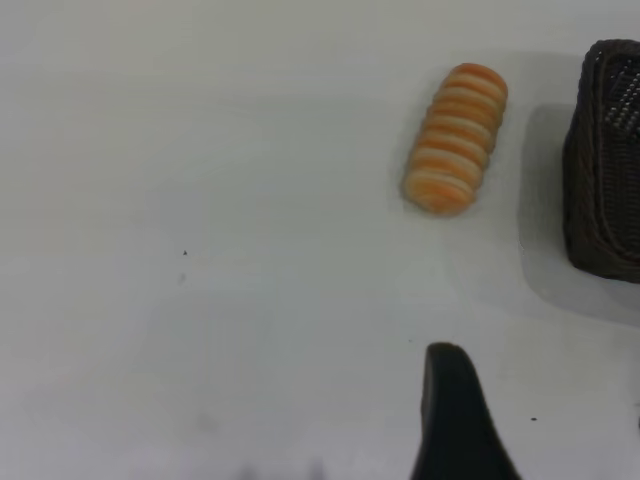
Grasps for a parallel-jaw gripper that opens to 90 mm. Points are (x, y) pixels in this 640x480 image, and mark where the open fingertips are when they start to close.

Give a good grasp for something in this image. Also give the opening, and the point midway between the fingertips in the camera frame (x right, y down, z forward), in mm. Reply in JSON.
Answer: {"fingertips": [[408, 127], [500, 160]], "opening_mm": 86, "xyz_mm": [112, -92, 540]}

